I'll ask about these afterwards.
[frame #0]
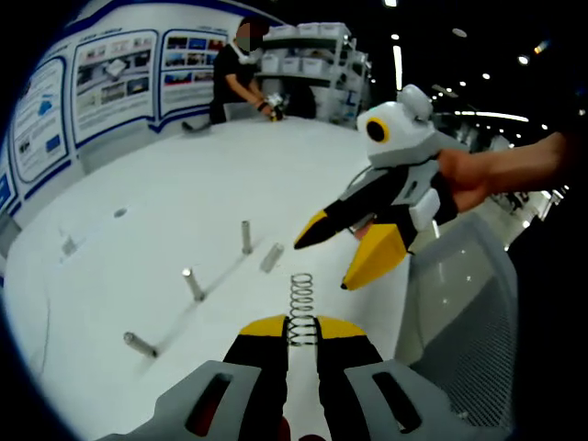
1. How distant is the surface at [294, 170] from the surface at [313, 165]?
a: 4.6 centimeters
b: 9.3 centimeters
b
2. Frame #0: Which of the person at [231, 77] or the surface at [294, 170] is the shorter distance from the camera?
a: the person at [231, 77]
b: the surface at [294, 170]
b
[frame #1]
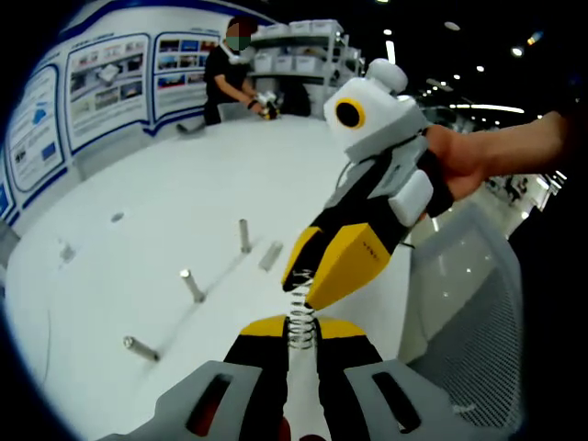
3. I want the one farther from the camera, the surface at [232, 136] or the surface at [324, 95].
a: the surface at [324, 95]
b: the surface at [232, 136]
a
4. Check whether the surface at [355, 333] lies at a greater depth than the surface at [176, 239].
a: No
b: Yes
a
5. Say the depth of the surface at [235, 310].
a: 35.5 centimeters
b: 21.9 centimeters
b
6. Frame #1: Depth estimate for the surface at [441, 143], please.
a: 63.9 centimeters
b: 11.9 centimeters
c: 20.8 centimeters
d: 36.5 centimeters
b
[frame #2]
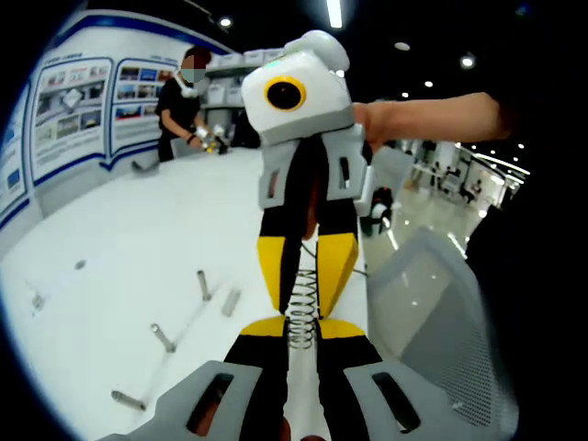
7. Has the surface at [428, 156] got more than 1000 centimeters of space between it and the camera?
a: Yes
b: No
b
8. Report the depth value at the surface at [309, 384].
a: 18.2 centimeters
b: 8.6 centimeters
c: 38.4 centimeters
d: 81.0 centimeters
a
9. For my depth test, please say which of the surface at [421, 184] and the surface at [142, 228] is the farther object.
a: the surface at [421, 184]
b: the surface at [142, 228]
a
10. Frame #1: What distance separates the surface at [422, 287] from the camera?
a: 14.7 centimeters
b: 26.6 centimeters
b
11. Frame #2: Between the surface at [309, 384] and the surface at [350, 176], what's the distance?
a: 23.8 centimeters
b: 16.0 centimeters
a
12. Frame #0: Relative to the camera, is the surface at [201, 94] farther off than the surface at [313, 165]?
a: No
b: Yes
b
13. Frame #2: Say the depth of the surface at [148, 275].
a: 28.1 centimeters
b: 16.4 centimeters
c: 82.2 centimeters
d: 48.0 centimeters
a
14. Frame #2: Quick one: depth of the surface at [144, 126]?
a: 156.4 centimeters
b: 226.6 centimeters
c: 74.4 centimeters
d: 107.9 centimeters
a
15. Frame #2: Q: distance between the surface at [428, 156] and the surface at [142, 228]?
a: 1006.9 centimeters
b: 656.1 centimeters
b
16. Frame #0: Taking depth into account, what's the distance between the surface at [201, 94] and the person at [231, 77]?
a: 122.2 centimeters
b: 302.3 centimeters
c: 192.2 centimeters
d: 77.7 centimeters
a
